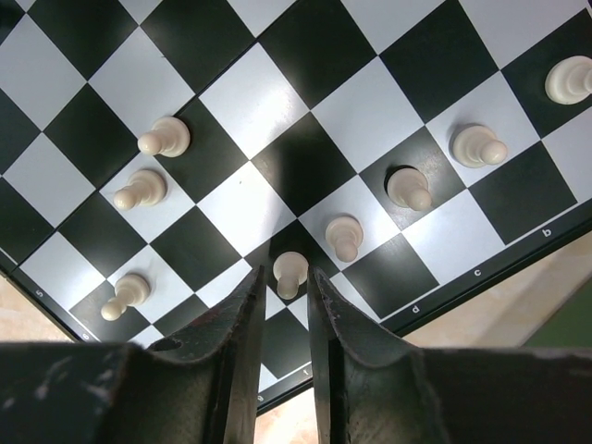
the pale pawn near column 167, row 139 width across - 14 millimeters
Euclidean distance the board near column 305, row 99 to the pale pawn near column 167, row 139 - 55 millimeters
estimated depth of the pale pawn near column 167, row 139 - 136 millimeters
